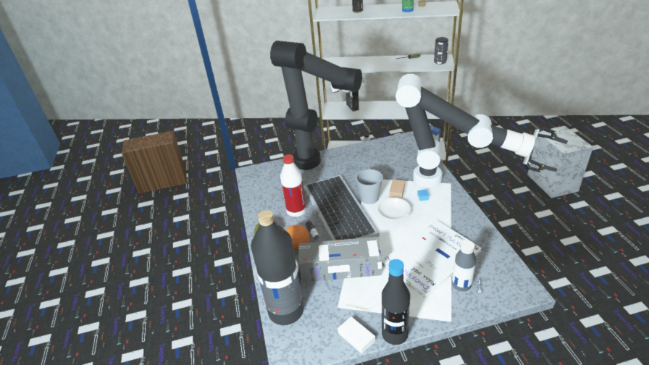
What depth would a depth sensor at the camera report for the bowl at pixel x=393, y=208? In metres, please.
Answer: About 1.37 m from the camera.
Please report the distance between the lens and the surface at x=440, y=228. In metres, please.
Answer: About 1.28 m from the camera.
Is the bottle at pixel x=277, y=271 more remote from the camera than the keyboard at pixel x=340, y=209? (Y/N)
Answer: N
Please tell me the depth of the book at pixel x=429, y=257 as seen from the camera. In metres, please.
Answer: It's 1.20 m away.
